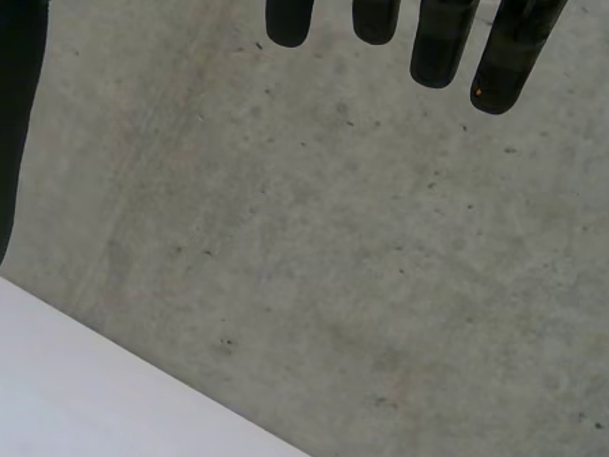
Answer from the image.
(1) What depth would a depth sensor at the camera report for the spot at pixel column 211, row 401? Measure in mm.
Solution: 680 millimeters
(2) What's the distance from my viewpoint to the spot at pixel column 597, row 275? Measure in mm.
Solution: 633 millimeters
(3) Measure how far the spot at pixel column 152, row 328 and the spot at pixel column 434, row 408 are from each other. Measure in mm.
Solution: 370 millimeters
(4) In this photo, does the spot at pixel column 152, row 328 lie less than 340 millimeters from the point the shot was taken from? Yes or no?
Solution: no
